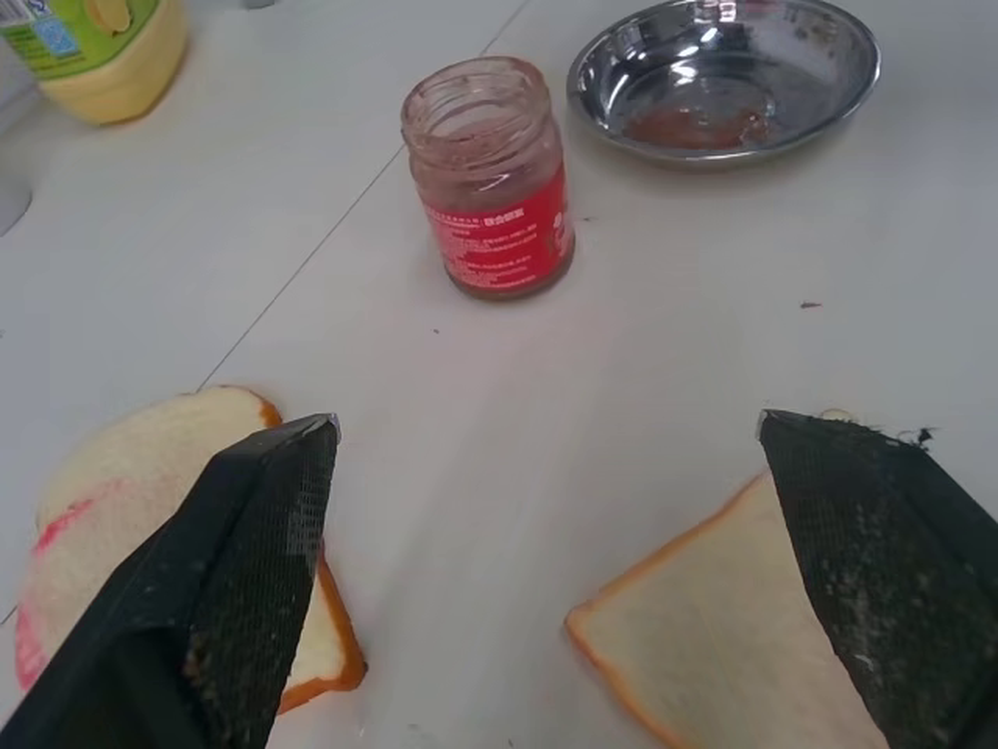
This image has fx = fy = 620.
Query: Does the left side of the frame lie nearer to the steel dish seen at x=724, y=78 than the right side does?
Result: no
Query: Suppose a half-photo thumbnail must exclude the steel dish seen at x=724, y=78. Which half, right or left, should it show?
Result: left
